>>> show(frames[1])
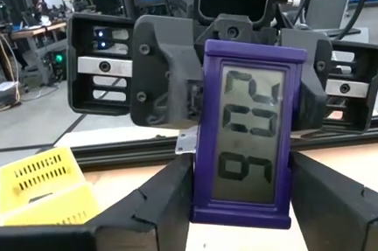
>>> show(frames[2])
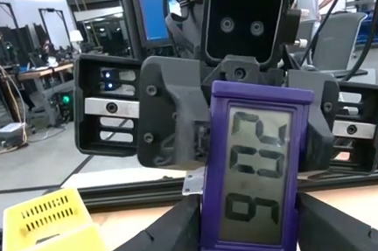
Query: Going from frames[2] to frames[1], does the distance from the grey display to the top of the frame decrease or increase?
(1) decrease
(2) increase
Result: (1) decrease
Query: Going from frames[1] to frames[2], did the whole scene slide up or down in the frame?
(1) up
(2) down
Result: (2) down
